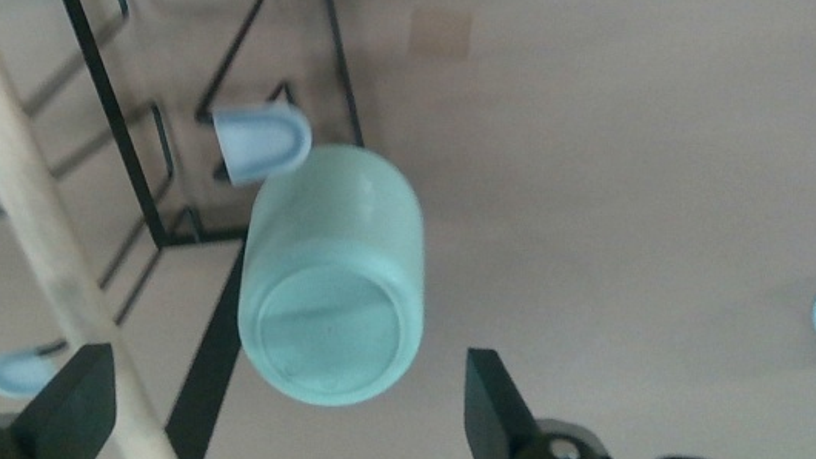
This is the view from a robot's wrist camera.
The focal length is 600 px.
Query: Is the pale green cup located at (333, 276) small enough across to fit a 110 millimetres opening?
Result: Yes.
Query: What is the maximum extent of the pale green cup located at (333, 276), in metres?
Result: 0.096 metres.
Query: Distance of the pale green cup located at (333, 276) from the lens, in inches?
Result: 7.5 inches.
